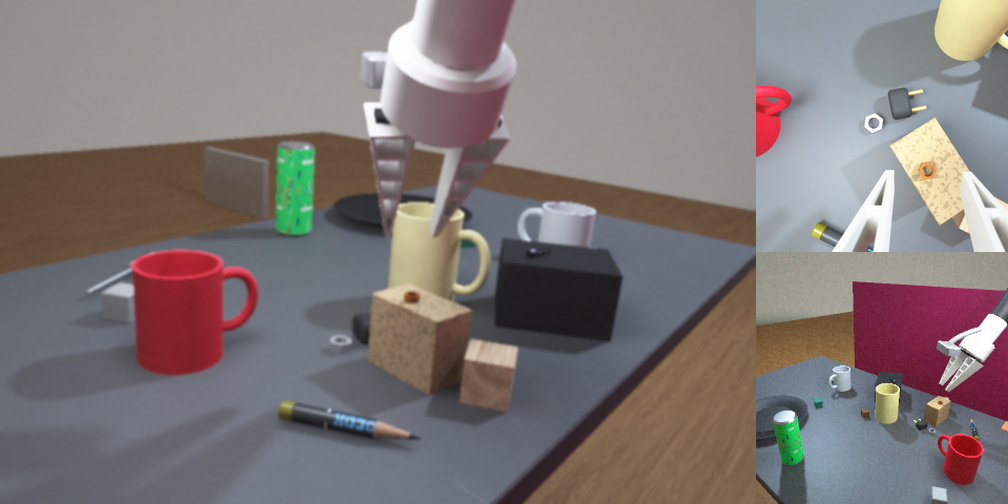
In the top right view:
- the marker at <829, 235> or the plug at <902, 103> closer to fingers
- The plug.
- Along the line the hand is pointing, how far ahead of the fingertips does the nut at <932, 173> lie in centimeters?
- About 4.7 cm.
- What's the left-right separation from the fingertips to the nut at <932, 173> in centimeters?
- 0.8 cm right.
